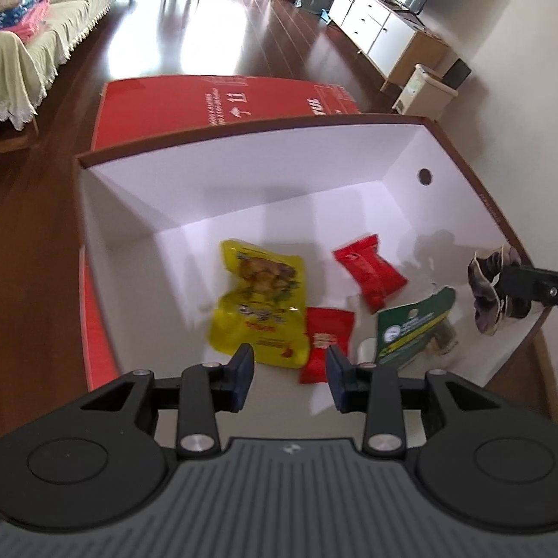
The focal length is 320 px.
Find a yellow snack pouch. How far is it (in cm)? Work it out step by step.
Pixel: (262, 312)
Edge pixels: (219, 298), (305, 309)
Apparent span = sqrt((305 - 219)**2 + (309 - 298)**2) = 87 px
Actual span ~ 7.2 cm
Depth = focal length * actual span / apparent span = 320 * 7.2 / 87 = 26.5 cm
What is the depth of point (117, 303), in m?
0.22
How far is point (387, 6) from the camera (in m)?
1.66
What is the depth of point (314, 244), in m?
0.32
